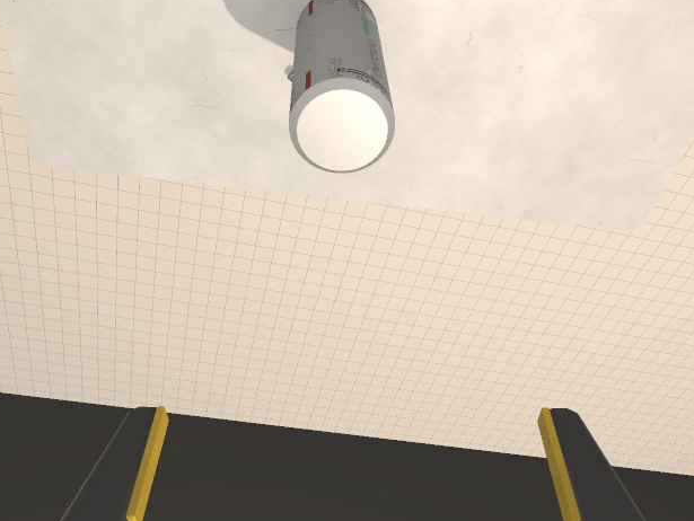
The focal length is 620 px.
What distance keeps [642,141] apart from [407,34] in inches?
7.93

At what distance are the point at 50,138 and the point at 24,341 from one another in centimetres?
23.8

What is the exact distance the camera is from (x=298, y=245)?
52.8 cm

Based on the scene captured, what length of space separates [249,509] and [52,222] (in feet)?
1.237

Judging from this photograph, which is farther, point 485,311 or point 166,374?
point 166,374

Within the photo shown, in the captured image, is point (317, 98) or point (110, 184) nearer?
point (317, 98)

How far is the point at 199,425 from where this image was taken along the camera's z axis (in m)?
0.743

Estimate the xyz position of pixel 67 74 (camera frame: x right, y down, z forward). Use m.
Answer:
(-0.190, -0.126, 0.422)

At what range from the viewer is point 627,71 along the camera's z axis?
434 mm

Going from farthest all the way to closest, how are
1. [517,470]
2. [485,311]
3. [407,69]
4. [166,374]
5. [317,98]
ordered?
1. [517,470]
2. [166,374]
3. [485,311]
4. [407,69]
5. [317,98]

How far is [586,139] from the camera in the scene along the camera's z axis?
0.468 metres

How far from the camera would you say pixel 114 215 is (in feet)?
1.645

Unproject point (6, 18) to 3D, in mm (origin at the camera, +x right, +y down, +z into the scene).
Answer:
(-218, -155, 396)

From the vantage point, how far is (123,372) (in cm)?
62.9

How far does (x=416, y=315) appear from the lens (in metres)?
0.588

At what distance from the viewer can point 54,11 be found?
1.294 ft

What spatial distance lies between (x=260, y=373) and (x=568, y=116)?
1.250 feet
